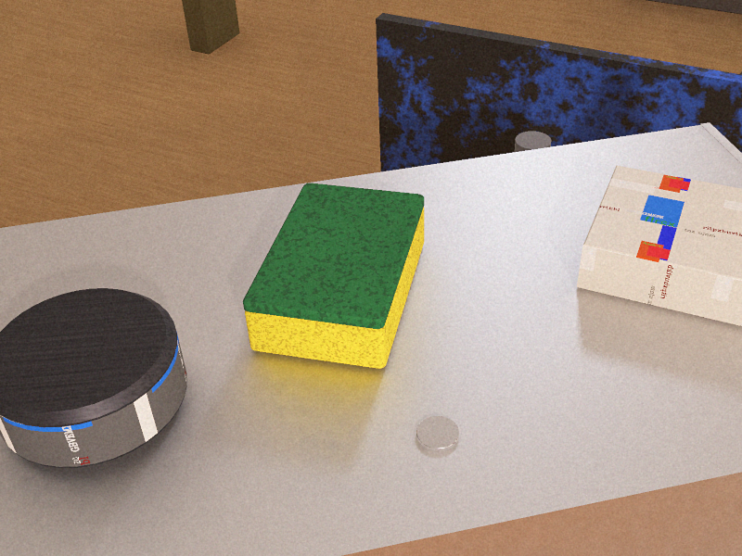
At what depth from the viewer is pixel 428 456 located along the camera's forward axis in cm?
37.0

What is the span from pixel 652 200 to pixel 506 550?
206 mm

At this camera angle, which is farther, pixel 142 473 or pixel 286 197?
pixel 286 197

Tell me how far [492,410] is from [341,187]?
0.505 ft

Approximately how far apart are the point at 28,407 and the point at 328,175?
2221mm

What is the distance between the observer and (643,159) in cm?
54.3

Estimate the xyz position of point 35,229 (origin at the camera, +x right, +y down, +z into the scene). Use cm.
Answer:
(-19.6, -2.8, 50.9)

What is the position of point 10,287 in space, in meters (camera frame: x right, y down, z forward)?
(-0.194, 0.005, 0.468)

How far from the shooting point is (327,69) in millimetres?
3083

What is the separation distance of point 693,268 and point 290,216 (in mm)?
201

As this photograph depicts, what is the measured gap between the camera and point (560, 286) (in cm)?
45.2

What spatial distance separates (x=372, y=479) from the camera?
0.361m

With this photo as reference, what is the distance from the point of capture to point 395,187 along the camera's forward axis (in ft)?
1.736

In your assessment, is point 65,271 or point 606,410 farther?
point 65,271

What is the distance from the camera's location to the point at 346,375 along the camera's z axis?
1.339ft

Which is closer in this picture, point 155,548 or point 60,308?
point 155,548

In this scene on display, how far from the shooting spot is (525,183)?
1.733ft
